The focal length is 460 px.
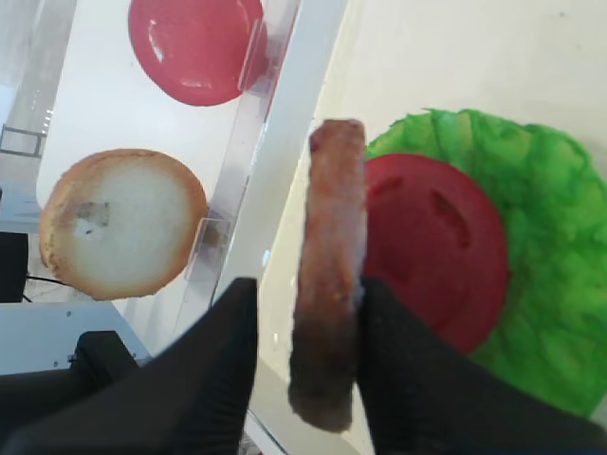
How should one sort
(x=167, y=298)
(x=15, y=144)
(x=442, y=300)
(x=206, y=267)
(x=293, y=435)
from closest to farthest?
1. (x=442, y=300)
2. (x=293, y=435)
3. (x=206, y=267)
4. (x=167, y=298)
5. (x=15, y=144)

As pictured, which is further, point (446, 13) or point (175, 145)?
point (175, 145)

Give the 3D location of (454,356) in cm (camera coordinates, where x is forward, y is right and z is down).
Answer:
(8.1, 2.6, 2.5)

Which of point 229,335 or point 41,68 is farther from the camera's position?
point 41,68

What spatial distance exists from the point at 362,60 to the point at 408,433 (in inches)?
7.77

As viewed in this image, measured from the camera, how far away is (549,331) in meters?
0.14

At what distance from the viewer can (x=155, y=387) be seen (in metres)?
0.07

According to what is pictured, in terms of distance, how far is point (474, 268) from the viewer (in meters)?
0.15

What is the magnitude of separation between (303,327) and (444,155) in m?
0.10

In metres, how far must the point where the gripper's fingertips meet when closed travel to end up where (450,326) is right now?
0.06

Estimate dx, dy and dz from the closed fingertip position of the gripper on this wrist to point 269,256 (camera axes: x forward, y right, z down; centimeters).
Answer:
(14.6, -2.1, 0.0)

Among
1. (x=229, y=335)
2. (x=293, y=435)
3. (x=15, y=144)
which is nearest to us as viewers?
(x=229, y=335)

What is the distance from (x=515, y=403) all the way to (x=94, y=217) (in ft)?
0.81

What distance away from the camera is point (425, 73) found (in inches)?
8.11

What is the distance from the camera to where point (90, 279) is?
0.882ft

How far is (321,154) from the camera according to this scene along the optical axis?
11.6 centimetres

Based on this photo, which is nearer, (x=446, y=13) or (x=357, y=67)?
(x=446, y=13)

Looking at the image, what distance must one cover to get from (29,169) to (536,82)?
11.111 feet

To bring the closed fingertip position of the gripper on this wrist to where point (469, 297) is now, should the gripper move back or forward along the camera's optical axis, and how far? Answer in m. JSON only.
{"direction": "forward", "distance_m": 0.028}

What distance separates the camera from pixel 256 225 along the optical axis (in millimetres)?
261

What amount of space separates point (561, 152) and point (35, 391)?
401 millimetres

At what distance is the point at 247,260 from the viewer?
26.6 cm

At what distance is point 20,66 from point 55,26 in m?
0.51

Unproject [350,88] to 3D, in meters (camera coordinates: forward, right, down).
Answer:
(0.238, 0.023, -0.064)

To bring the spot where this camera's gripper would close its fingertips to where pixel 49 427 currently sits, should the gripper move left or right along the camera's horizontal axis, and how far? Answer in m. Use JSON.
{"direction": "left", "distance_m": 0.031}

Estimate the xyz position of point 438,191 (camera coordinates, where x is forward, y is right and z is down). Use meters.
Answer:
(0.162, 0.046, -0.008)

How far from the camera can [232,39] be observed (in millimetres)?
263
